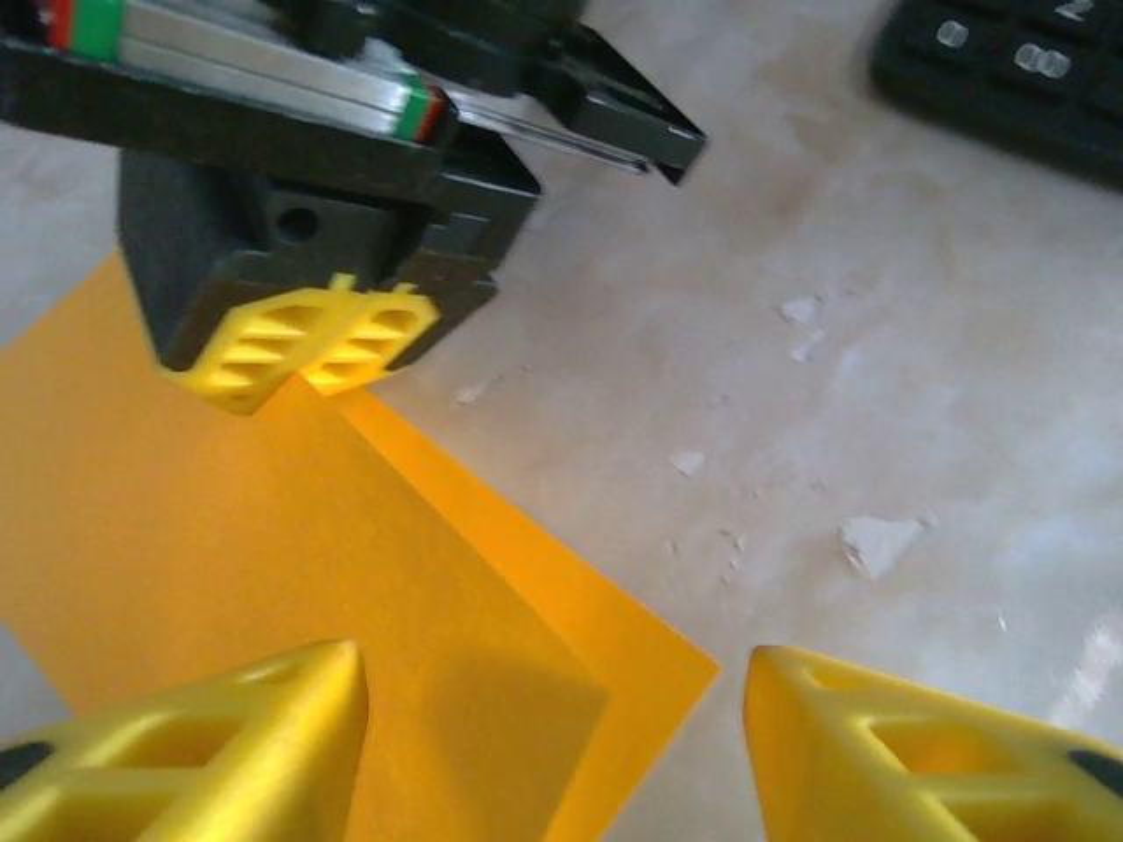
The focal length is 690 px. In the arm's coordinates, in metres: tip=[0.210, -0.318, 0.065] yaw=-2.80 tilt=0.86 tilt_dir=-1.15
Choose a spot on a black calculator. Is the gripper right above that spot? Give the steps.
Black calculator: at (1023, 74)
Where the gripper would land: (578, 693)
Offset right in the picture ≈ 0.110 m
Offset up in the picture ≈ 0.139 m
Picture right, in the arm's axes = (cos(yaw), sin(yaw)) = (cos(-2.80), sin(-2.80)) = (-0.942, -0.335)
Picture up, in the arm's axes = (-sin(yaw), cos(yaw)) = (0.335, -0.942)
Move = offset right × picture right + offset up × picture up = 0.110 × (-0.942, -0.335) + 0.139 × (0.335, -0.942) = (-0.057, -0.168) m
Target = tip + move = (0.210, -0.318) + (-0.057, -0.168) = (0.153, -0.486) m
Length of the move = √((-0.057)² + (-0.168)²) = 0.177 m
Lined up (within 0.02 m)? 0.177 ≥ 0.02, so no
